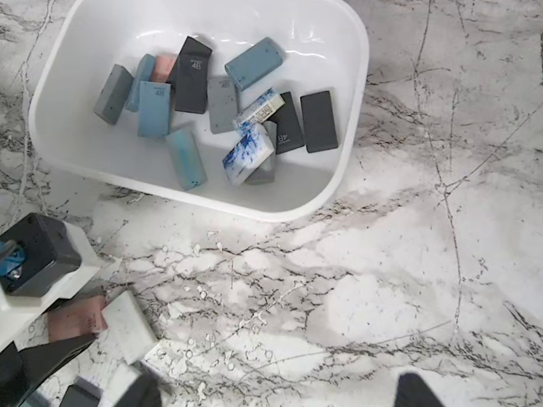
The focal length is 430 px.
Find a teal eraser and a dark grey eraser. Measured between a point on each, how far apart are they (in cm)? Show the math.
Teal eraser: pixel (259, 59), depth ≈ 36.7 cm
Dark grey eraser: pixel (115, 91), depth ≈ 37.4 cm
Difference across the image ≈ 12.9 cm
Depth difference = 37.4 - 36.7 = 0.7 cm
Distance = √(difference across the image² + depth difference²) = √(12.9² + 0.7²) = 12.9 cm
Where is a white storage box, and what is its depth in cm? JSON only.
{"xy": [137, 14], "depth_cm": 38.7}
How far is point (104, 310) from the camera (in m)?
0.332
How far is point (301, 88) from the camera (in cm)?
36.6
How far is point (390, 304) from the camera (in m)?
0.309
